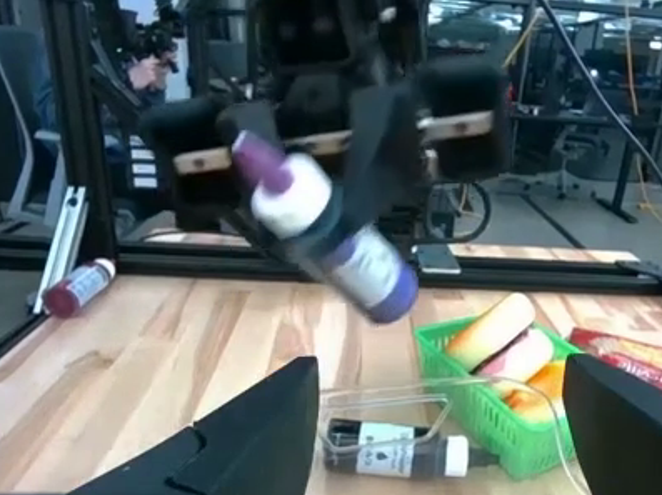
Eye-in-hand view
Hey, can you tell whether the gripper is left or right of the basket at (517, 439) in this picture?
left
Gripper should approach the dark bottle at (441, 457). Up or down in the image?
down
